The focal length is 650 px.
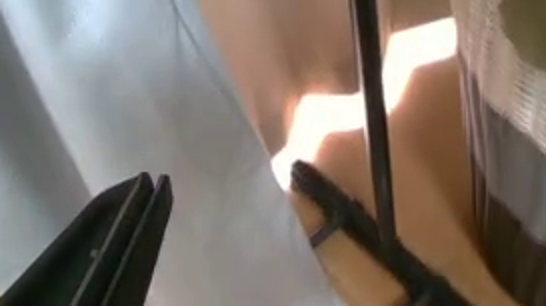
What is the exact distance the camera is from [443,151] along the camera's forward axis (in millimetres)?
918

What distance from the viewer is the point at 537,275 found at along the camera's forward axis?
68.5 centimetres

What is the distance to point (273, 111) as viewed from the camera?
839 mm

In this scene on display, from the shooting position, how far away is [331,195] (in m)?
0.891

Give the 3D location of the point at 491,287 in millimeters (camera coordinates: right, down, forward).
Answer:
(273, 170, 793)

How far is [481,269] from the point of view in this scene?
0.808 meters

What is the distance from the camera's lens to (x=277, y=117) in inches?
33.16

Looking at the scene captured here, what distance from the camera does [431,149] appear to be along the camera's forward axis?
92.4 centimetres

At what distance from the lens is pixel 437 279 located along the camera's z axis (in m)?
0.795

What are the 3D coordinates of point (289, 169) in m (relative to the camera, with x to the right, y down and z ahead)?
(0.020, 0.024, 0.918)

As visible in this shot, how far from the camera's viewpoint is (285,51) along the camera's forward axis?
31.30 inches
